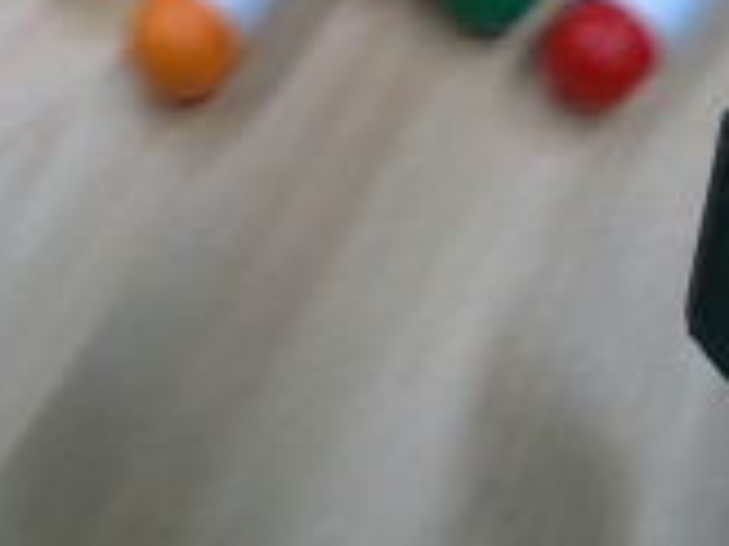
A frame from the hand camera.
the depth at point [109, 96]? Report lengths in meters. Looks like 0.128 meters.
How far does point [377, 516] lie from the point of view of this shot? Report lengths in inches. Somewhere near 4.4 inches.
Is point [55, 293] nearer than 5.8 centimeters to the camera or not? No
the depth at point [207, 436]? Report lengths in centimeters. It's 11.4 centimeters away.
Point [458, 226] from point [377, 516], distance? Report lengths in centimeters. I get 3.8 centimeters.
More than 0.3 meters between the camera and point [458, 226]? No
